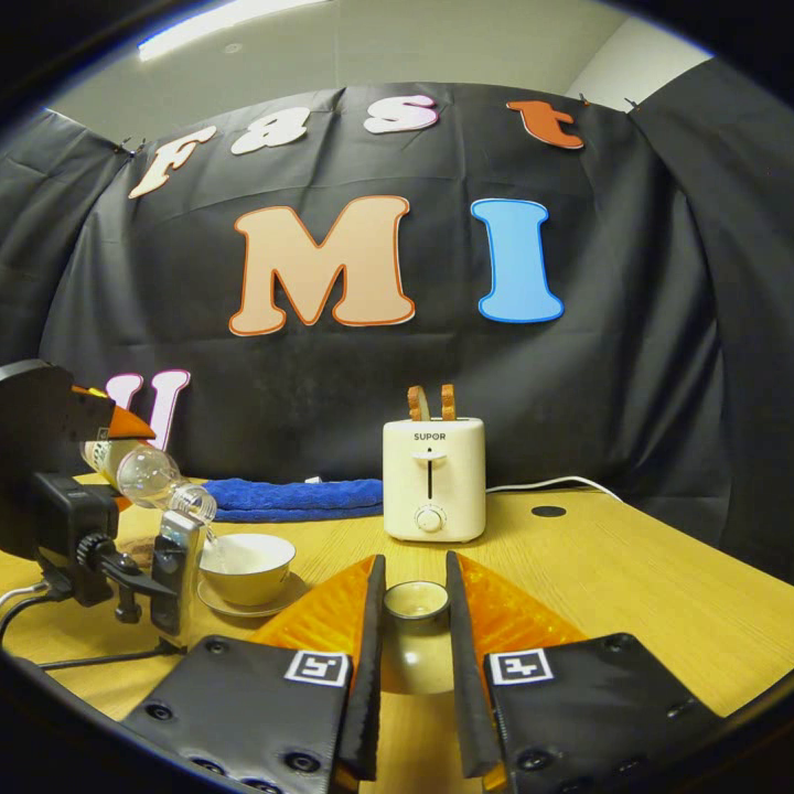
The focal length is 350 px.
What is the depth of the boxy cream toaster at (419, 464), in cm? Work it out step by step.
Real size ≈ 12.8 cm
Opposite edges: (382, 464), (484, 464)
Size in pixels = 484 - 382 = 102 px
Depth = focal length × real size / size in pixels = 350 × 12.8 / 102 = 43.9 cm
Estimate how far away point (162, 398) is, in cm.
68.4
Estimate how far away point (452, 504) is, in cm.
40.5
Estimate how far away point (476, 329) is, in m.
0.661
